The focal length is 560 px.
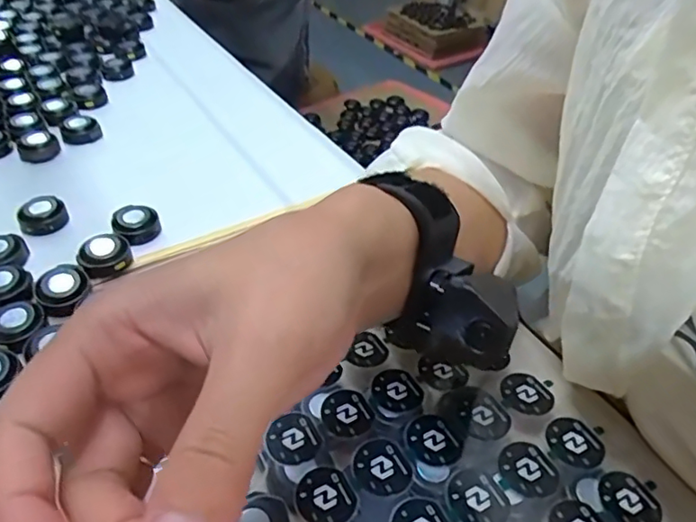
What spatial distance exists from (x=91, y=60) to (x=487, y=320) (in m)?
0.471

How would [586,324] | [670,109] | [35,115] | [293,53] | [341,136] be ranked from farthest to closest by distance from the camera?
[293,53]
[341,136]
[35,115]
[586,324]
[670,109]

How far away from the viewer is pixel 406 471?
0.239 m

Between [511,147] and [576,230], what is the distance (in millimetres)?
82

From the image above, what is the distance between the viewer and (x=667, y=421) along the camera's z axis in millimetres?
257

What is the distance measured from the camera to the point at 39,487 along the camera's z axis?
12.1 centimetres

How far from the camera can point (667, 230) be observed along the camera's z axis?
7.61 inches

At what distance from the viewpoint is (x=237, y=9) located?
35.24 inches

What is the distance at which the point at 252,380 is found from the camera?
0.137 meters

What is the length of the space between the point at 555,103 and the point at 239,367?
219 millimetres

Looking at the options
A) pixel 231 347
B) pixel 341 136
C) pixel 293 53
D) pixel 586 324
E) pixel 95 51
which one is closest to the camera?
pixel 231 347

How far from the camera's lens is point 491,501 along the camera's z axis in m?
0.232

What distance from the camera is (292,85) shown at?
1068 mm

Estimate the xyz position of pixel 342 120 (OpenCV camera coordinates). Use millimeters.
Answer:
(-10, -232, 927)

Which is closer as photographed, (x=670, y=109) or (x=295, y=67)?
(x=670, y=109)

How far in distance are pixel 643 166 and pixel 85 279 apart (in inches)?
11.00

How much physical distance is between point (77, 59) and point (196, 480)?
0.506m

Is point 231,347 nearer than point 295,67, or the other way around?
point 231,347

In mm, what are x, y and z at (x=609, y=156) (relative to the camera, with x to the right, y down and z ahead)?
(98, -39, 219)

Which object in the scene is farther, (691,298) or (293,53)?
(293,53)

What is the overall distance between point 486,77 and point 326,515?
0.214 m

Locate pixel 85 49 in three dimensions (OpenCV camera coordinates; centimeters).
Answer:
(-25.6, -20.6, 52.9)

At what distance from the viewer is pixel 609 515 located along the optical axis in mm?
233
